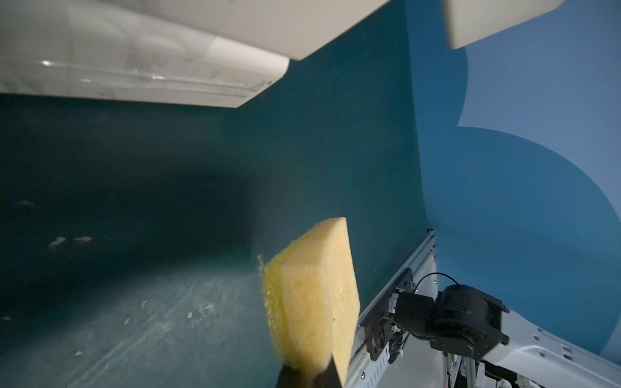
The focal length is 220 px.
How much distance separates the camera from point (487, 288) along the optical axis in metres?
0.553

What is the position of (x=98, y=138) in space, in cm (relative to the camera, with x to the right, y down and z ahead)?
(-11.7, -3.8, 12.2)

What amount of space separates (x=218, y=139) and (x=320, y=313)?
148 millimetres

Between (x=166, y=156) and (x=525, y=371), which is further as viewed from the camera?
(x=525, y=371)

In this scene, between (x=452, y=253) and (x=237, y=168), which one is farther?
(x=452, y=253)

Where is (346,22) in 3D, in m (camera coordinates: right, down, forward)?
(0.017, -0.077, 0.095)

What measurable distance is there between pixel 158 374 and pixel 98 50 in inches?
6.64

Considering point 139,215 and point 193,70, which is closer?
point 193,70

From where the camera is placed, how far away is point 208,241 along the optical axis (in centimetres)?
16.3

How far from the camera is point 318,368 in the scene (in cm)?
6.8

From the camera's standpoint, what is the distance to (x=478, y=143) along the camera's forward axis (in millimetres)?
483

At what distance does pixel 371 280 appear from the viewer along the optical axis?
0.344 meters

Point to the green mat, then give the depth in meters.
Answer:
(168, 319), 0.145 meters

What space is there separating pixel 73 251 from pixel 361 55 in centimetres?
38.0

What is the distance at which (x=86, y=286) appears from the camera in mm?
118

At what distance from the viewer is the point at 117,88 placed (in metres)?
0.113

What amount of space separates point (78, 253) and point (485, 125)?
0.647m

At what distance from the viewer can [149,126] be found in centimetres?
13.9
